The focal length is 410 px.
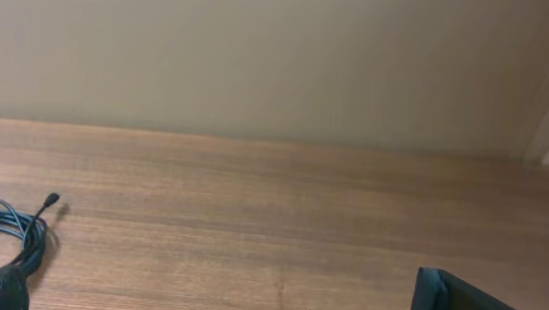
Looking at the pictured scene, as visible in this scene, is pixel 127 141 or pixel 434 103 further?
pixel 434 103

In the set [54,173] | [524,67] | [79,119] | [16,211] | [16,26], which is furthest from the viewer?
[524,67]

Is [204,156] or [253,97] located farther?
[253,97]

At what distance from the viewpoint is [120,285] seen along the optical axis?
1.105ft

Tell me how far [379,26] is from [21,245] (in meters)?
0.53

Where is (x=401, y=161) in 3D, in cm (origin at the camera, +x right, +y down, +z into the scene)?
(19.2, 0.9, 64.9)

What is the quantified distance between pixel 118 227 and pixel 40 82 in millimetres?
325

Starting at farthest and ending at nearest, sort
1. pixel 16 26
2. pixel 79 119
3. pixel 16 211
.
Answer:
pixel 79 119 → pixel 16 26 → pixel 16 211

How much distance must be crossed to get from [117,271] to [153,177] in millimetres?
167

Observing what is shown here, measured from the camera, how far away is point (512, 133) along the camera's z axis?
0.70m

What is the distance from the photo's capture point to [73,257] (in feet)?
1.16

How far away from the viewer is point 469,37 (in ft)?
2.04

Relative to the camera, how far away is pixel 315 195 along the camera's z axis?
0.52m

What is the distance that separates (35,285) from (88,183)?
0.530ft

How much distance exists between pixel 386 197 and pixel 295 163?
0.13 m

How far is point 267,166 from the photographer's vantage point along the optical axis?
1.862 feet

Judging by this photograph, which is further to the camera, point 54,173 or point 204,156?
point 204,156

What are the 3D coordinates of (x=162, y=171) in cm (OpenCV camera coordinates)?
(-14.6, 2.1, 51.4)

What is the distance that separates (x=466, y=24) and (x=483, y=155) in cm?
22.5

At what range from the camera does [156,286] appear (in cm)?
34.2

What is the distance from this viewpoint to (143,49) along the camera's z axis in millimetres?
576

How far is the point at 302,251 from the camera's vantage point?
419mm

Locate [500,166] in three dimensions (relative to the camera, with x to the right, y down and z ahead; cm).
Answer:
(35.3, 1.7, 68.4)
